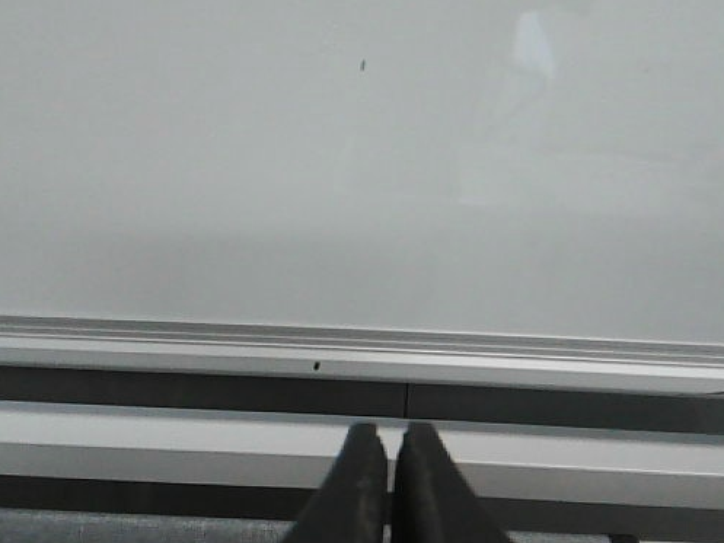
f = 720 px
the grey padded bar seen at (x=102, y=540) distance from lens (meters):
0.28
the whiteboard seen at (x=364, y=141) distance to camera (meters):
0.25
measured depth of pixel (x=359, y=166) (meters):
0.25
